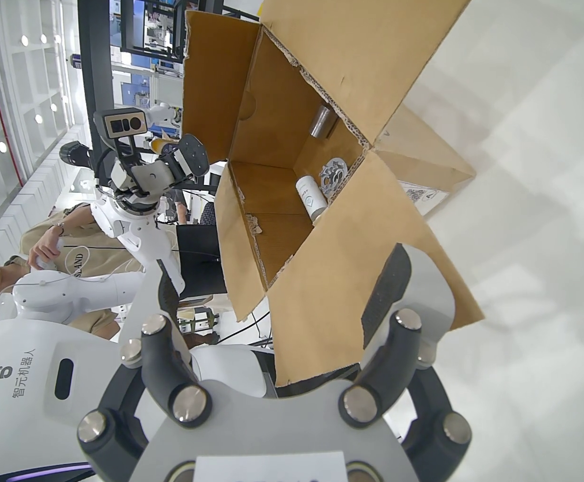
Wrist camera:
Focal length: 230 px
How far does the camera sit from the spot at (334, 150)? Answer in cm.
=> The camera is 39.3 cm from the spot at (334, 150).
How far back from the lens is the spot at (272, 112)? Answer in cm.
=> Looks like 38.4 cm.
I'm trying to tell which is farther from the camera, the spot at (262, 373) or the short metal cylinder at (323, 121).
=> The spot at (262, 373) is further.
